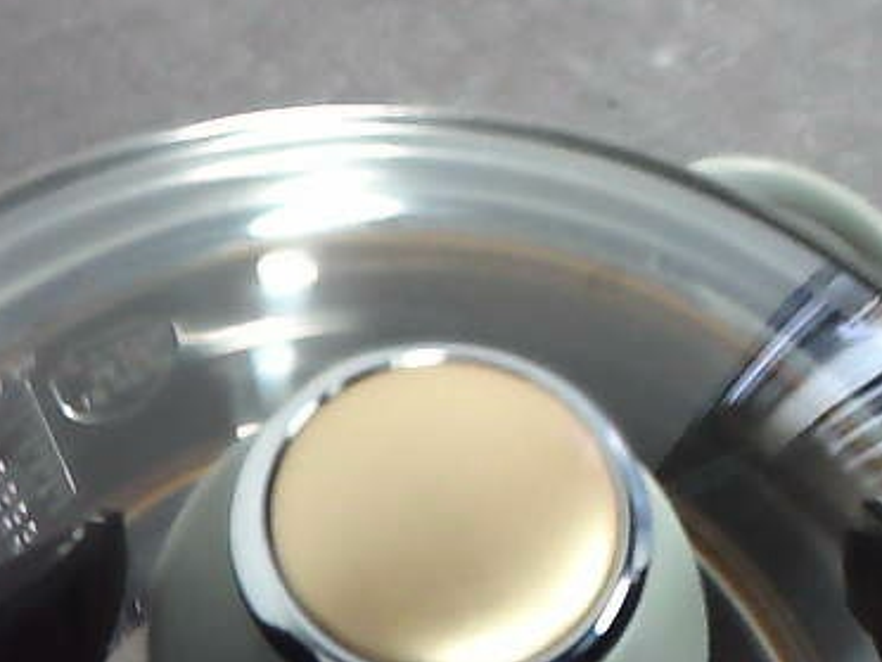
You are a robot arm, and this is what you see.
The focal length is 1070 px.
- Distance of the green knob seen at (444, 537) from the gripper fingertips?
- It measures 1.4 cm.
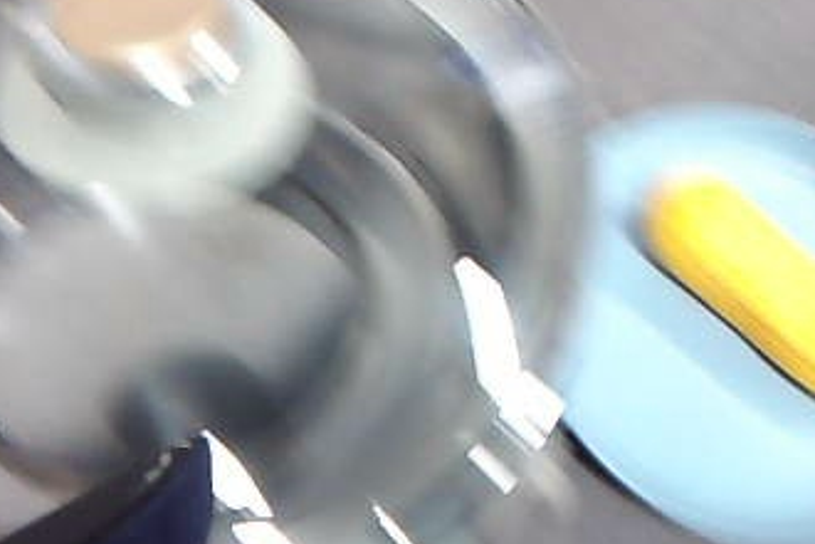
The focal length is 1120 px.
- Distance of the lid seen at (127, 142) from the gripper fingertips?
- It measures 17.6 cm.
